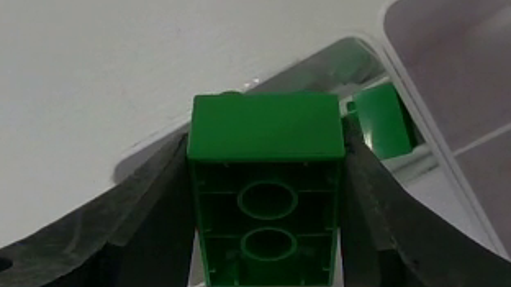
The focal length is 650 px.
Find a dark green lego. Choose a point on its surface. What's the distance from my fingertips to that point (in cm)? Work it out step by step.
Where the fingertips would meet: pixel (267, 153), depth ≈ 14.9 cm
Dark green lego: pixel (266, 153), depth ≈ 12.9 cm
Ahead = object depth - fingertip depth = 12.9 - 14.9 = -2.0 cm
Right of the fingertips ≈ 0.0 cm
Down from the fingertips ≈ -0.3 cm
Distance = sqrt(ahead^2 + right^2 + down^2) = sqrt((-2.0)^2 + 0.0^2 + (-0.3)^2) = 2.0 cm
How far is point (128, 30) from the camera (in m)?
0.352
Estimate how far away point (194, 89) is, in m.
0.341
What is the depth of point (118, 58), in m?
0.352
